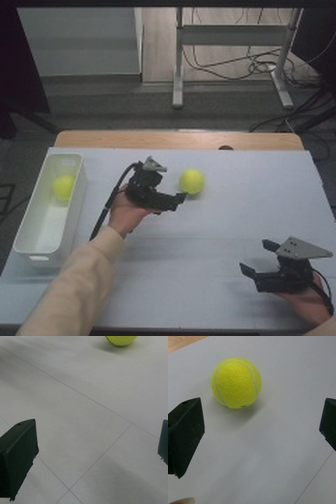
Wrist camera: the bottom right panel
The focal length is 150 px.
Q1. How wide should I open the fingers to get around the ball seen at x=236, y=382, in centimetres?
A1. 6 centimetres

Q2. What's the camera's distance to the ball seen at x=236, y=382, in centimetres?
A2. 17 centimetres

